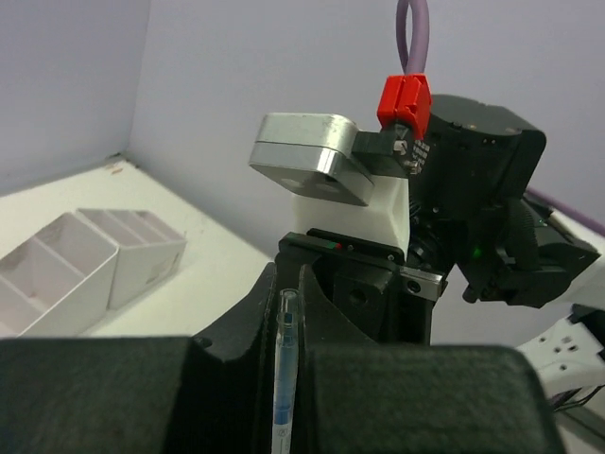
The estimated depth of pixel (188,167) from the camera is 843 mm.
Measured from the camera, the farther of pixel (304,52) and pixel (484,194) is pixel (304,52).
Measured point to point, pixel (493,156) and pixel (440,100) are 45 mm apart.
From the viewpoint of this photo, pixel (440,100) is 206 mm away.
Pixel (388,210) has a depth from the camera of 152 mm.
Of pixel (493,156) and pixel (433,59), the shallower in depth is pixel (493,156).
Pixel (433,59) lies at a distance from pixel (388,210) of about 517 mm.
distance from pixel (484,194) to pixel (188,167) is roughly 751 mm
